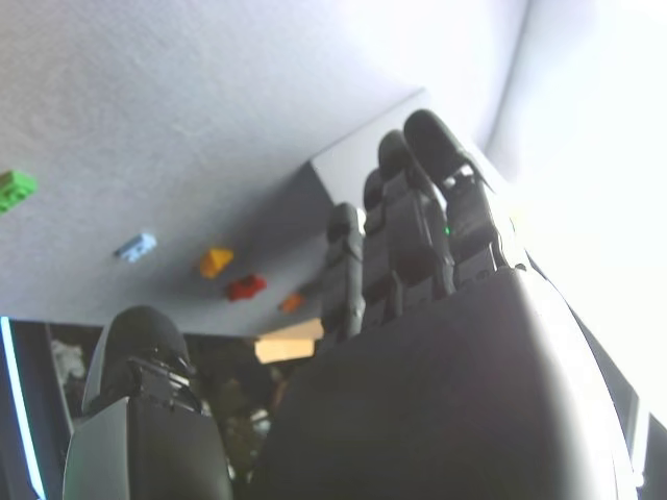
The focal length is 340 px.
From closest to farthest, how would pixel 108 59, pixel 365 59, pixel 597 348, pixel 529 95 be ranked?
pixel 108 59
pixel 365 59
pixel 529 95
pixel 597 348

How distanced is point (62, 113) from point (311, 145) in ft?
0.629

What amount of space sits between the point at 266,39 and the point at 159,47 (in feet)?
0.218

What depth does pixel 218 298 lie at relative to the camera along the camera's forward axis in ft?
1.783

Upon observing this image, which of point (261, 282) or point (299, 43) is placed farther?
point (261, 282)

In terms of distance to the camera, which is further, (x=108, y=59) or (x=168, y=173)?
(x=168, y=173)

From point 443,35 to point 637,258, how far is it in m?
0.363

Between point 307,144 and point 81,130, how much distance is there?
6.98 inches

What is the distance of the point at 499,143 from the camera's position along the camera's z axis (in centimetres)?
51.5

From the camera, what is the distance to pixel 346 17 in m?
0.243

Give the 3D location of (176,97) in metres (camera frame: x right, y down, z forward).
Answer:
(-0.123, -0.116, 0.234)

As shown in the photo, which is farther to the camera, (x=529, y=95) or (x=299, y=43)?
(x=529, y=95)

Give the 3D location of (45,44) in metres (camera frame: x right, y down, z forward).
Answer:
(-0.164, -0.117, 0.174)

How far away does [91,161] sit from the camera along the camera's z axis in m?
0.244

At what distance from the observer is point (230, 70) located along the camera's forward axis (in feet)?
0.773

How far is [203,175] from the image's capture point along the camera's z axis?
307 mm

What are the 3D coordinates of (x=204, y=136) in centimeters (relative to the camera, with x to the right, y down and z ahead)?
(-12.1, -10.3, 27.3)

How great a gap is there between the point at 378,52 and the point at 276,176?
0.492ft

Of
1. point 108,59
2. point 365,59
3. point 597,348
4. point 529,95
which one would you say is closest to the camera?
point 108,59

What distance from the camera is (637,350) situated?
53.0 cm

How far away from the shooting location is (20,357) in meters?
0.540

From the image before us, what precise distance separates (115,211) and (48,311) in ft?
0.563

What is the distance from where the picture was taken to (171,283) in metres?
0.439
